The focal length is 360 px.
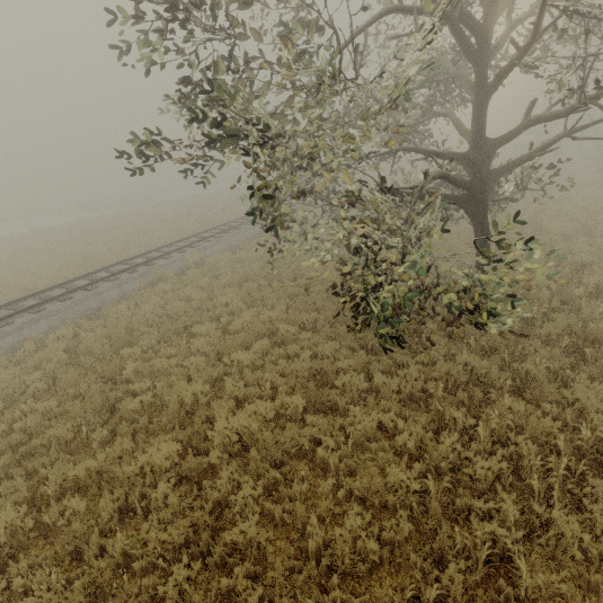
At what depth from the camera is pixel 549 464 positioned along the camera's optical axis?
5115 mm

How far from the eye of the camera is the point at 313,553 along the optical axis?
15.8 ft

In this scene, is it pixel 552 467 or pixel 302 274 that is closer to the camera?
pixel 552 467

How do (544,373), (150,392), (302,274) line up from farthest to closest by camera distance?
1. (302,274)
2. (150,392)
3. (544,373)

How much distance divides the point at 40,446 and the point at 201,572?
4741 mm

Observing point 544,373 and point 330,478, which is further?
point 544,373

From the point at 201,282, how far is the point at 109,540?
1056 cm

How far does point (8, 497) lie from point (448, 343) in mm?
8903

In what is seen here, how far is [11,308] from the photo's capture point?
13.6 meters

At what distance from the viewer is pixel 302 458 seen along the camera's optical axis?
6.50 meters

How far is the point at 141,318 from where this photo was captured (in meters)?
12.5

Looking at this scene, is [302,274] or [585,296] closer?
[585,296]

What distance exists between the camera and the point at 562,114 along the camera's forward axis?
8.04 meters

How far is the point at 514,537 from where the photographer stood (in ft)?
14.7

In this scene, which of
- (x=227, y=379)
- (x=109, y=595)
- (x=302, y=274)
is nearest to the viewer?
(x=109, y=595)

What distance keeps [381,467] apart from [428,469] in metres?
0.75

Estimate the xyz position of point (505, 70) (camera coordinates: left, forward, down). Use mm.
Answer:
(-4393, 7560, -4992)

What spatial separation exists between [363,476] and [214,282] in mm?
10213

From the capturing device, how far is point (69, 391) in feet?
28.6

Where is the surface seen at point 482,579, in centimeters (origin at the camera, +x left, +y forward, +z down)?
(-217, 451, 333)

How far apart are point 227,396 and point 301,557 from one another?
145 inches

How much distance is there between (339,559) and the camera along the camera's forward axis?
461 centimetres
